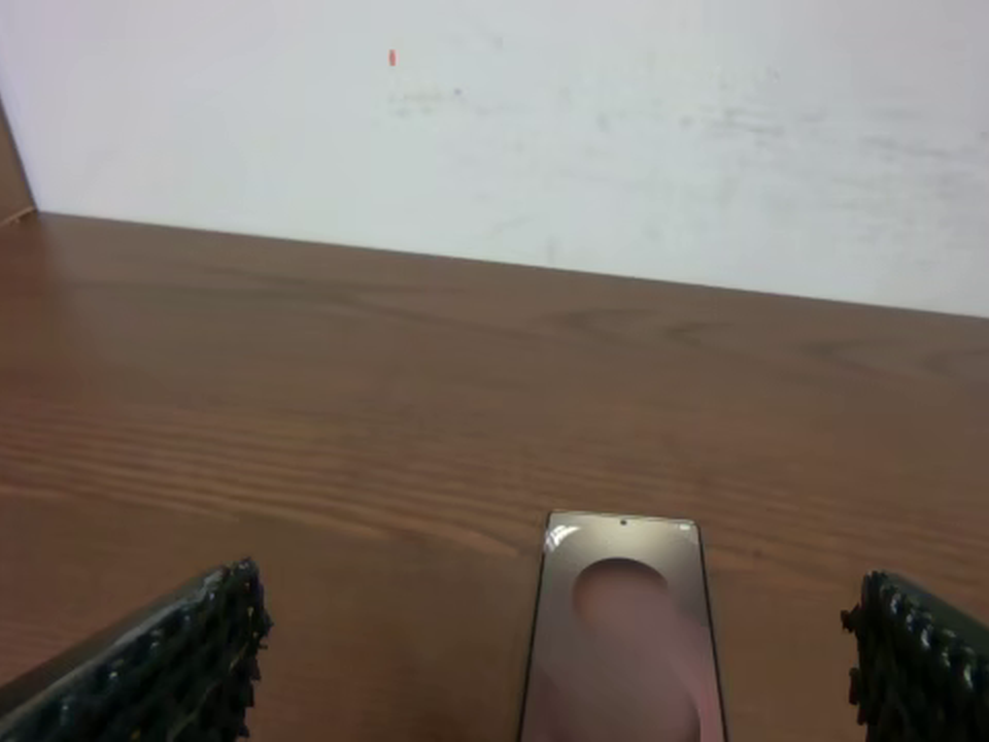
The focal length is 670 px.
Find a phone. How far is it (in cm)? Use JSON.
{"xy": [621, 687], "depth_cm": 26.7}
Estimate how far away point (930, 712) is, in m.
0.08
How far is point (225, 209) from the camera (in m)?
0.61
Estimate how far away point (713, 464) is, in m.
0.39
